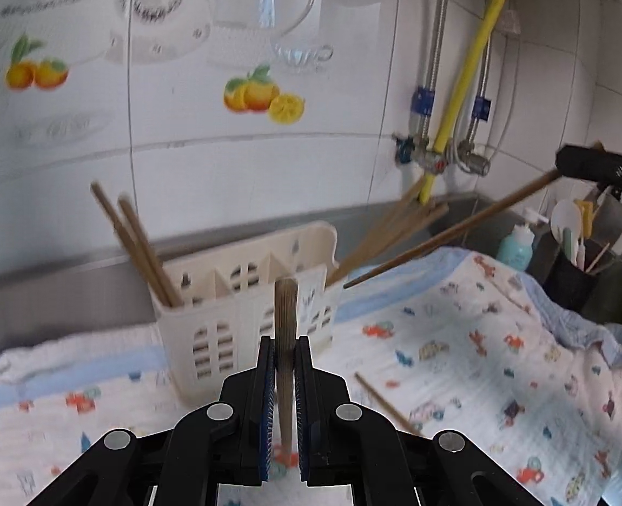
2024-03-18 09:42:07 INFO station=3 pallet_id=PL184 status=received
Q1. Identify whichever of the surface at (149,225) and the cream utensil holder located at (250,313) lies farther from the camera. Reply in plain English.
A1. The surface at (149,225).

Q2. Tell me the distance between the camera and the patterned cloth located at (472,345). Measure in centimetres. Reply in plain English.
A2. Its depth is about 42.5 cm.

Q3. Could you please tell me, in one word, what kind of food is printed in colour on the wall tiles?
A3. Fruit

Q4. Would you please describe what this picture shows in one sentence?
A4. A black two-fingered gripper holds a wooden stick upright in front of a pale slotted basket on a patterned cloth, with more sticks nearby and a tiled wall behind.

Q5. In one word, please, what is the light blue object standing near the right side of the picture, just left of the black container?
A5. Bottle

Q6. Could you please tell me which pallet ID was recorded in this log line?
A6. The recorded pallet ID is PL184.

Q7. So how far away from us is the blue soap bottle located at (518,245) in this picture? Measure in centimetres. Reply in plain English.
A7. It's 53.2 cm away.

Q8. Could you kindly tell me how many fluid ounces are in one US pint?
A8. 16 US fluid ounces

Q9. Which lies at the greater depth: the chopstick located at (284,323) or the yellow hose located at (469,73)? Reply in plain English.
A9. It's the yellow hose.

